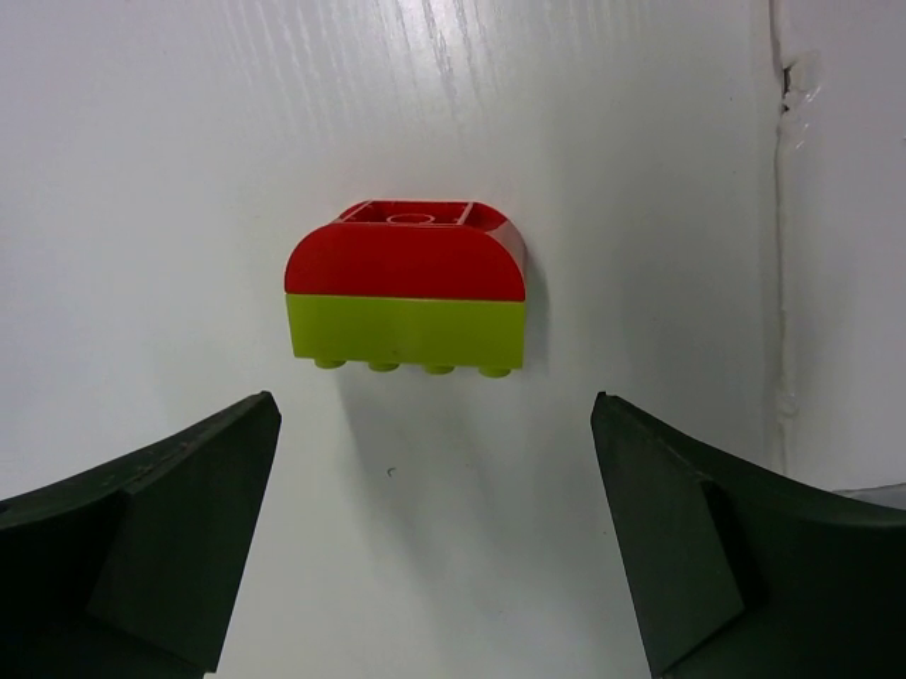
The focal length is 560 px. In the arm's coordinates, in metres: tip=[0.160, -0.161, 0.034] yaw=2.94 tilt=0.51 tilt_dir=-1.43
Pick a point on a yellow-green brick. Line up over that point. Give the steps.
Yellow-green brick: at (439, 335)
Where the gripper would land: (456, 357)
Error right in the image: about 0.001 m
Error up in the image: about 0.020 m
Image right, in the arm's axes = (cos(yaw), sin(yaw)) = (cos(2.94), sin(2.94)) = (-0.980, 0.200)
Image up, in the arm's axes = (-sin(yaw), cos(yaw)) = (-0.200, -0.980)
Move = error right * image right + error up * image up = 0.001 * (-0.980, 0.200) + 0.020 * (-0.200, -0.980) = (-0.005, -0.019) m
Target = tip + move = (0.160, -0.161) + (-0.005, -0.019) = (0.155, -0.180) m
Distance to move = sqrt((-0.005)^2 + (-0.019)^2) = 0.01965 m
Lined up already (within 0.02 m)? 0.01965 < 0.02, so yes
